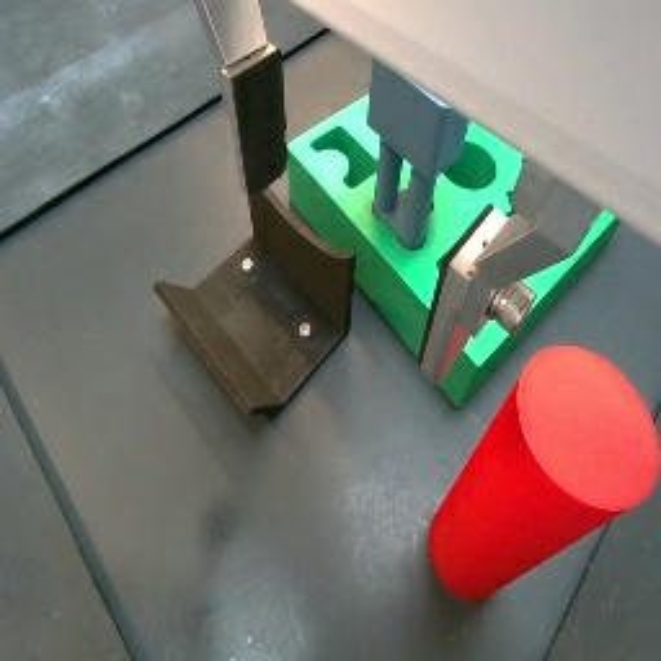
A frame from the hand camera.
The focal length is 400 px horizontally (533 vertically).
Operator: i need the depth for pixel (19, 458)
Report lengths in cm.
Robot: about 27.5 cm
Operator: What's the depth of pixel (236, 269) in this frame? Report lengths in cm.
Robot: about 36.3 cm
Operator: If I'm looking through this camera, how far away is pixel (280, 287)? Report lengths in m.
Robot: about 0.355 m
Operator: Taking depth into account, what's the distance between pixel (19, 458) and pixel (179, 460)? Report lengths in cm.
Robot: about 10.6 cm
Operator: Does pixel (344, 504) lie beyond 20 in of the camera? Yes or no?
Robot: no
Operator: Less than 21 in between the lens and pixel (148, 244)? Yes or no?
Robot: yes
